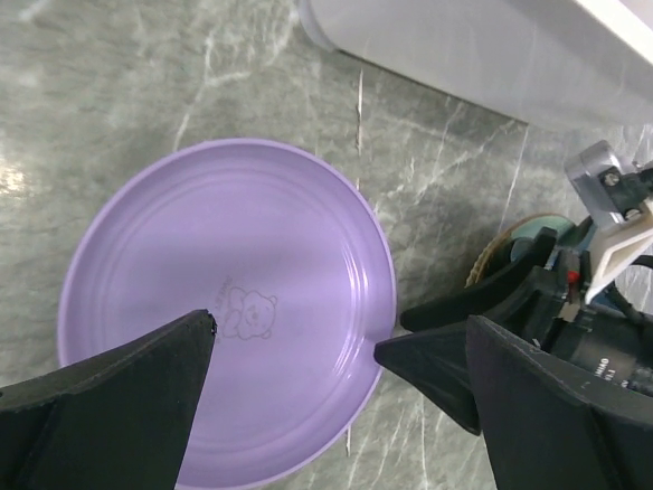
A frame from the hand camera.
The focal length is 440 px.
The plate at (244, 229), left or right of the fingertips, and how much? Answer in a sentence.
To line the gripper up with the plate at (244, 229), it needs to move 6.4 cm to the left.
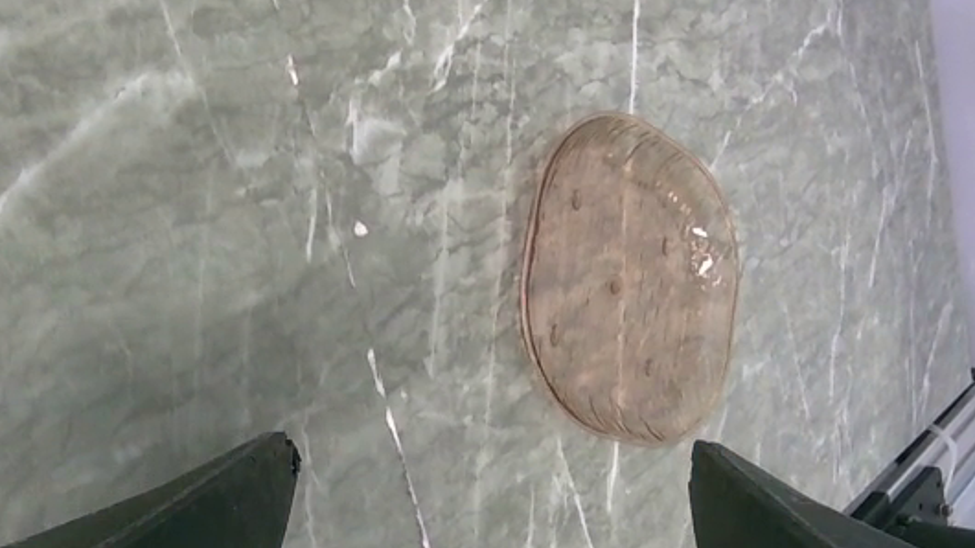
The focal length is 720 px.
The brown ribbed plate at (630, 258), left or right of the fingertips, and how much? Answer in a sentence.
To line the gripper up with the brown ribbed plate at (630, 258), it needs to move 5.7 cm to the right.
